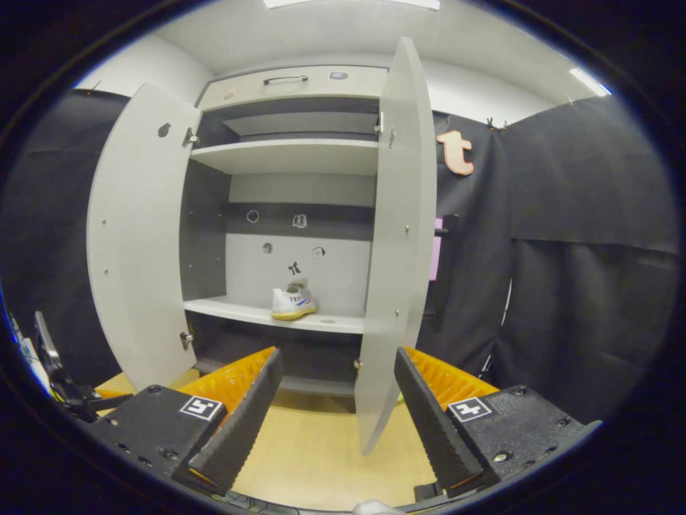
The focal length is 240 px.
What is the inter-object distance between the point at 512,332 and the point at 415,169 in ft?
3.818

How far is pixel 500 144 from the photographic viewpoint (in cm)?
88.0

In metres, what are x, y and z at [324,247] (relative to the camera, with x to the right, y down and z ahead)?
(-0.060, -0.038, 0.725)

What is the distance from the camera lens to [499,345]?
37.15 inches

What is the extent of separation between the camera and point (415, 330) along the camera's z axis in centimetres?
20.9

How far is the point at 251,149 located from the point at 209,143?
0.200 m

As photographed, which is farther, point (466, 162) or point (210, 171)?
point (466, 162)

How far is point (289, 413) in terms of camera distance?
0.492 meters

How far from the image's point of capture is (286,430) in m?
0.416

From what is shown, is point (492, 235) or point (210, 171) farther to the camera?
point (492, 235)

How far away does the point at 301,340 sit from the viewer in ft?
2.442

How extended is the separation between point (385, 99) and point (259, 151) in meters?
0.315

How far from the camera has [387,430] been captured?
436 mm

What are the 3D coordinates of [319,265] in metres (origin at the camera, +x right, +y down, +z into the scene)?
(-0.075, 0.027, 0.732)

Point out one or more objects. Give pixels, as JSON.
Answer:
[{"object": "handle", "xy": [289, 80]}]

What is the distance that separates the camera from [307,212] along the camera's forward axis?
0.713 metres

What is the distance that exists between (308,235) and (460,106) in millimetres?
1215

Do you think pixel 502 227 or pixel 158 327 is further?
pixel 502 227
